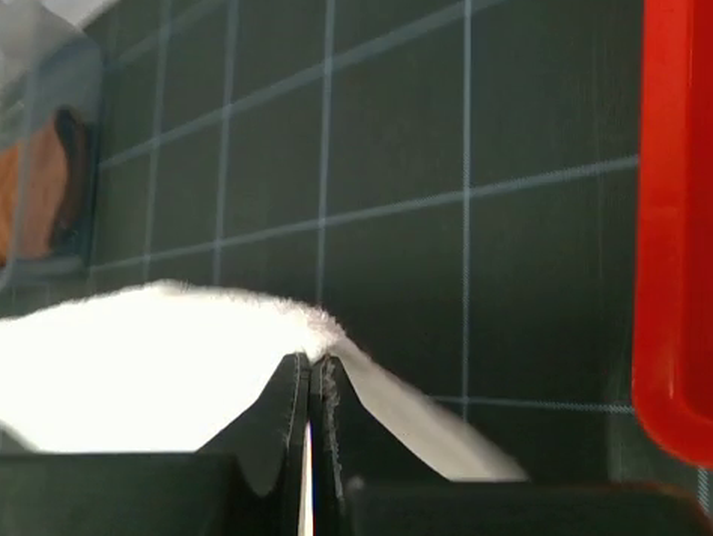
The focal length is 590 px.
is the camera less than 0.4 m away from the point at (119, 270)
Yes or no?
No
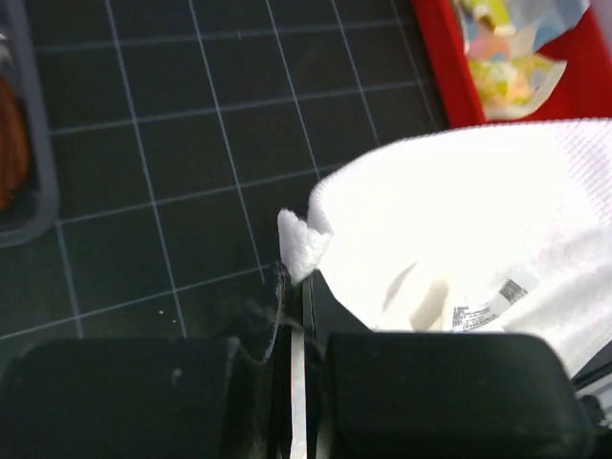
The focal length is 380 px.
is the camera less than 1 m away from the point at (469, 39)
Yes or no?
Yes
